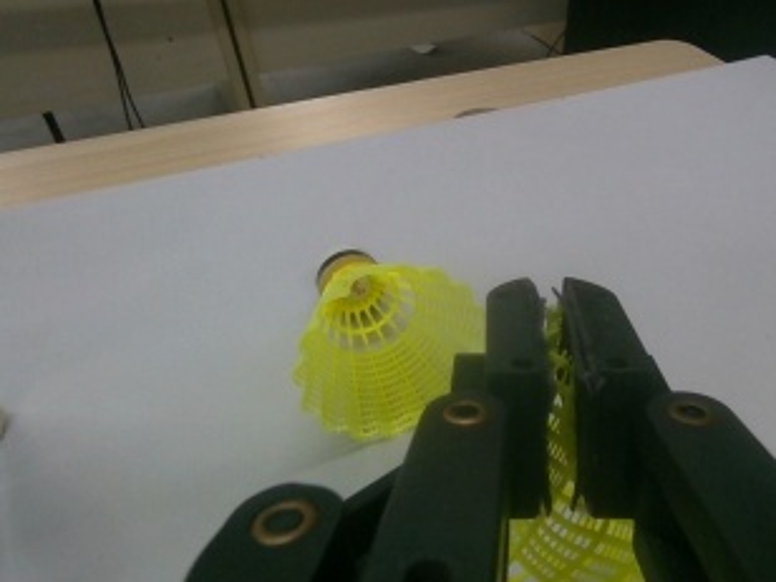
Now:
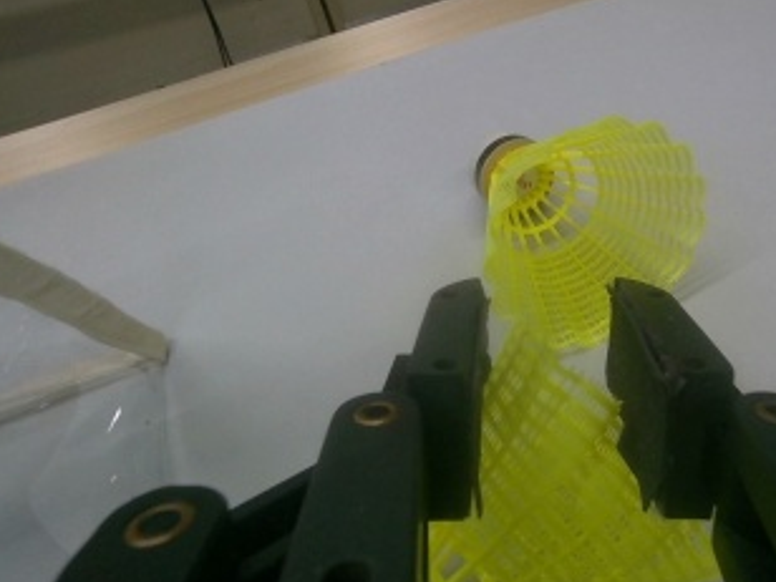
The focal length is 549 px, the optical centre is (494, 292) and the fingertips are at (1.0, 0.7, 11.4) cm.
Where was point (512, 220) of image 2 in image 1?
[344, 321]
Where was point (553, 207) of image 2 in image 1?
[381, 312]
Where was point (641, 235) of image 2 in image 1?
[444, 344]
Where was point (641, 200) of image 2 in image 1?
[445, 316]
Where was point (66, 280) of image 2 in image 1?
out of view
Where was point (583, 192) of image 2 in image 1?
[404, 303]
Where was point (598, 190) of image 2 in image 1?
[415, 303]
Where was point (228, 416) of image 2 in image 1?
[59, 493]
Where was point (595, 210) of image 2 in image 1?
[413, 319]
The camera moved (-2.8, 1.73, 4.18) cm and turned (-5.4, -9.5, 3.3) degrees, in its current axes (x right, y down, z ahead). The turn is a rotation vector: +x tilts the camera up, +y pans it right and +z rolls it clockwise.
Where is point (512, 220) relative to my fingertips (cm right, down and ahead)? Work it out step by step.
In image 1: (344, 321)
Lens distortion: small
Without the rotation = (344, 321) rotated by (5.4, 9.5, -3.3) degrees = (439, 275)
Disparity in x = 439 − 512 = -73 px
Pixels from centre = 439 − 494 = -55 px
Depth = (focal length × move right − pixels from centre × move ahead) ÷ disparity = (549 × (-2.8) − (-55) × 4.18) ÷ (-73) = (-1537.2 − (-229.9)) ÷ (-73) = -1307.3 ÷ (-73) = 17.9 cm
Right of the camera = (x − centre x) × depth ÷ focal length = (512 − 494) × 17.9 ÷ 549 = 0.6 cm
Down from the camera = (y − centre y) × depth ÷ focal length = (220 − 292) × 17.9 ÷ 549 = -2.3 cm
Offset = (right, down, depth) − fingertips = (0.6, -2.3, 17.9) − (1.0, 0.7, 11.4) = (-0.4, -3.0, 6.5) cm
Would the fingertips close on that exact spot? no
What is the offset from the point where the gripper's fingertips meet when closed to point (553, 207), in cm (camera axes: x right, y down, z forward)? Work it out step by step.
In image 1: (381, 312)
Lens distortion: small
Without the rotation = (381, 312) rotated by (5.4, 9.5, -3.3) degrees = (473, 264)
Disparity in x = 473 − 553 = -80 px
Pixels from centre = 473 − 494 = -21 px
Depth = (focal length × move right − pixels from centre × move ahead) ÷ disparity = (549 × (-2.8) − (-21) × 4.18) ÷ (-80) = (-1537.2 − (-87.78)) ÷ (-80) = -1449.42 ÷ (-80) = 18.1 cm
Right of the camera = (x − centre x) × depth ÷ focal length = (553 − 494) × 18.1 ÷ 549 = 1.9 cm
Down from the camera = (y − centre y) × depth ÷ focal length = (207 − 292) × 18.1 ÷ 549 = -2.8 cm
Offset = (right, down, depth) − fingertips = (1.9, -2.8, 18.1) − (1.0, 0.7, 11.4) = (0.9, -3.5, 6.7) cm
Would the fingertips close on that exact spot? no
